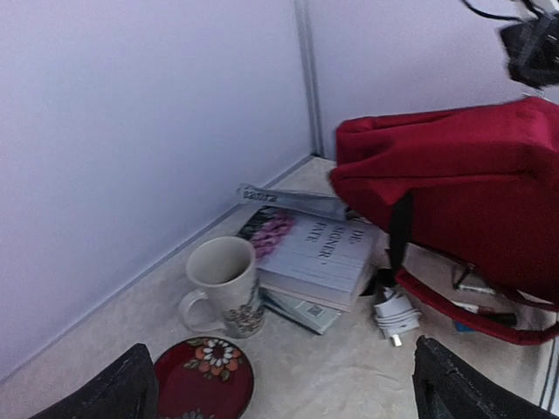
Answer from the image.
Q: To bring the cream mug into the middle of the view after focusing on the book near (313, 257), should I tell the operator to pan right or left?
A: Left
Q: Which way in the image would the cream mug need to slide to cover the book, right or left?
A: Right
